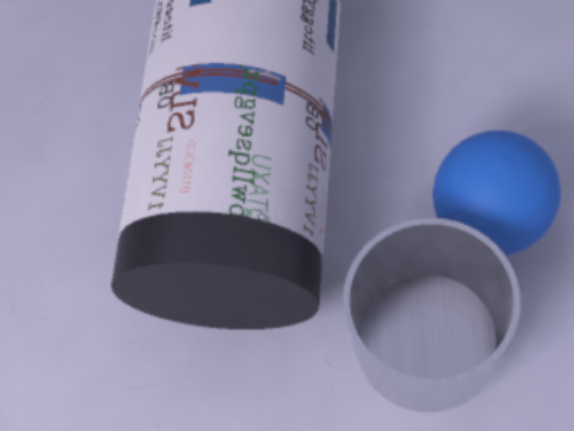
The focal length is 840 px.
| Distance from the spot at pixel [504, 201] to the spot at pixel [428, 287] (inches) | 1.6 inches |
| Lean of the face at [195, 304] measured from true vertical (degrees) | 0° |
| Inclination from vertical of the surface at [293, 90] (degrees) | 45° |
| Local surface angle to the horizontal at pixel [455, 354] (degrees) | 0° |
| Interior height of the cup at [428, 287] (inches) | 1.6 inches |
